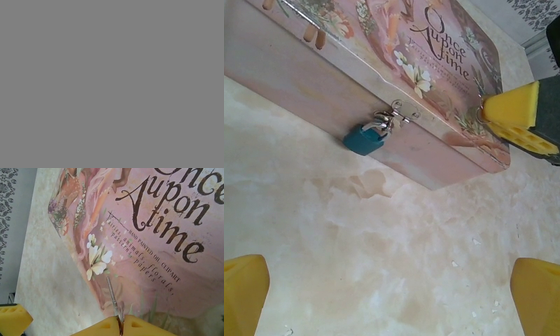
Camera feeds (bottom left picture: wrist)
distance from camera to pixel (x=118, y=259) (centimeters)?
11.9 cm
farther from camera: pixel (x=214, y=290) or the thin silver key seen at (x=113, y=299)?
The thin silver key seen at (x=113, y=299)
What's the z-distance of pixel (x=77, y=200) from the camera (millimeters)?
168 mm
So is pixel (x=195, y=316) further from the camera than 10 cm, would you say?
Nope
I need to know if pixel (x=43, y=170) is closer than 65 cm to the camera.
Yep
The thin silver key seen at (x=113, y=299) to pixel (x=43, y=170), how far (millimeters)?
494 mm
